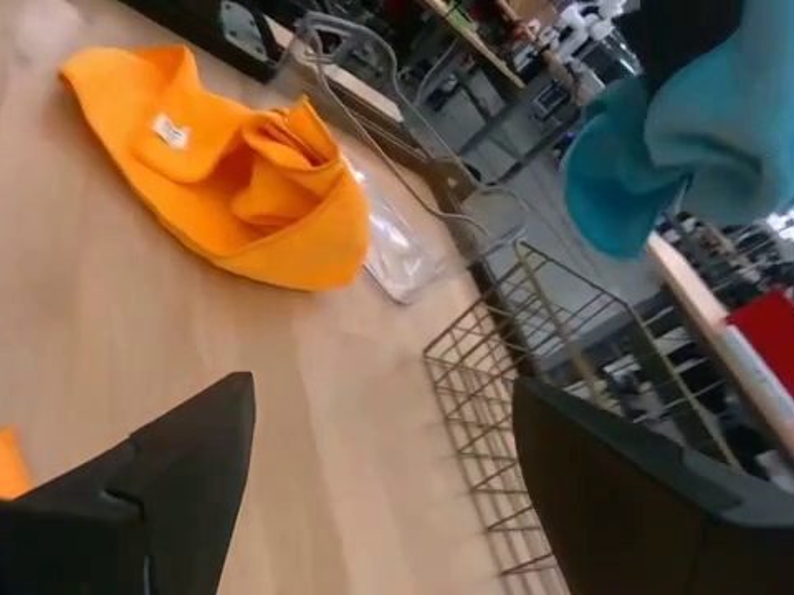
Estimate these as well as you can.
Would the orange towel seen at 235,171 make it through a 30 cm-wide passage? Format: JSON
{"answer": true}

